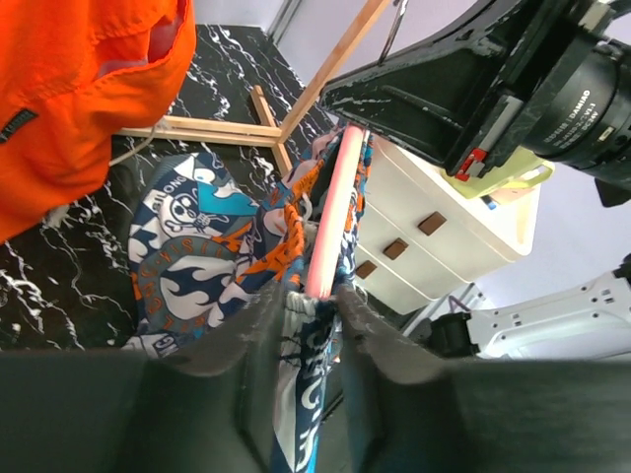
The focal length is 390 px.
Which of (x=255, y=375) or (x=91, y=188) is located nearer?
(x=255, y=375)

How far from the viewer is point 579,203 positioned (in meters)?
0.693

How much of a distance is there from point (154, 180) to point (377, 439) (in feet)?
1.767

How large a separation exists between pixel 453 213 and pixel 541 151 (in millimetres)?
313

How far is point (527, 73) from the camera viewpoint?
18.1cm

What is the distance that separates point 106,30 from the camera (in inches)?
9.77

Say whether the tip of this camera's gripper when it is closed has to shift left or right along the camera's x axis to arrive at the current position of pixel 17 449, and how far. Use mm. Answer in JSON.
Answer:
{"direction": "left", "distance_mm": 21}

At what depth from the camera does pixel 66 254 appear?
1.486ft

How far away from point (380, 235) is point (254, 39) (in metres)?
0.595

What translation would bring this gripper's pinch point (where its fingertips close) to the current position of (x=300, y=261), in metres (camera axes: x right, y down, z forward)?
(-0.005, -0.010, 0.016)

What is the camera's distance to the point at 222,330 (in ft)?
0.307

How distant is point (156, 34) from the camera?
278 millimetres

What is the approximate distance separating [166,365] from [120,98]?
31.8cm

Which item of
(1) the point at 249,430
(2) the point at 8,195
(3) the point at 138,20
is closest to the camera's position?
(1) the point at 249,430

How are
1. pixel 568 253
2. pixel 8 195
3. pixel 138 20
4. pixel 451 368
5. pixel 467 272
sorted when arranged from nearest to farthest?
pixel 451 368 → pixel 138 20 → pixel 8 195 → pixel 467 272 → pixel 568 253

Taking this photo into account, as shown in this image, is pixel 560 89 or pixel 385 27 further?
pixel 385 27

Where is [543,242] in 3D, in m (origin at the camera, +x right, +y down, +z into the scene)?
(0.449, 0.006, 0.754)

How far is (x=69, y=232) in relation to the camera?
0.467 m

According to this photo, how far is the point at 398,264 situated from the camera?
618mm

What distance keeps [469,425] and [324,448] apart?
0.540m

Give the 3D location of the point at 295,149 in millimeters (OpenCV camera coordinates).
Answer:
(-43, -183, 773)

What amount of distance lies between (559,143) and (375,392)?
199mm

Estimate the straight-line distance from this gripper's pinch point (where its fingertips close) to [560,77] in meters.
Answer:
0.144

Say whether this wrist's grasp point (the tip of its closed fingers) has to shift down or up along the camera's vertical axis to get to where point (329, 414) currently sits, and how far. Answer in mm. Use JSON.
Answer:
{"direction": "down", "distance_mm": 225}

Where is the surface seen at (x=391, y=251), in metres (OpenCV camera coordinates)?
(0.117, 0.018, 0.599)

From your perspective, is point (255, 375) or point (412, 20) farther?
point (412, 20)

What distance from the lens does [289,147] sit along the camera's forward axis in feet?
2.509
